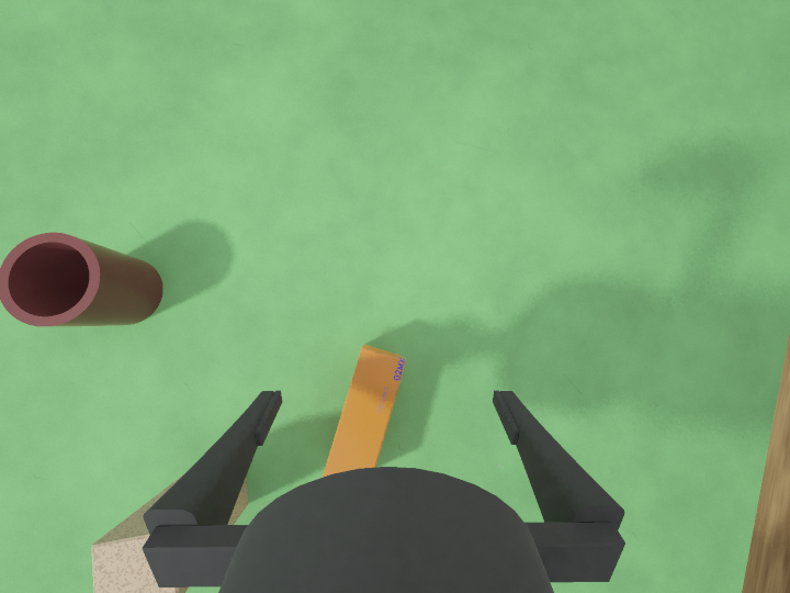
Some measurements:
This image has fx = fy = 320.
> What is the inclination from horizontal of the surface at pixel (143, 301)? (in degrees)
Approx. 88 deg.
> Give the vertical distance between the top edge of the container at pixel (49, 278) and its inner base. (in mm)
Approx. 44 mm.
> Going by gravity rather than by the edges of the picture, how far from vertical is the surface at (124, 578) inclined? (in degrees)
Approx. 90 deg.
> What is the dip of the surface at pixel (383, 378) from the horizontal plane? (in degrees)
Approx. 0 deg.
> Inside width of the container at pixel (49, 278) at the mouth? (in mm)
Approx. 36 mm.
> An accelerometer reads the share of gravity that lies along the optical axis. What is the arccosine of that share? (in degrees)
Approx. 7 deg.
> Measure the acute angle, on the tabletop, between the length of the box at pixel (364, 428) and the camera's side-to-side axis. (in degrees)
Approx. 74 deg.
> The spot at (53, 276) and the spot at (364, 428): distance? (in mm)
Approx. 184 mm.
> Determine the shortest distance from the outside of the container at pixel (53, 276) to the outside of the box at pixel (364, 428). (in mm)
Approx. 128 mm.
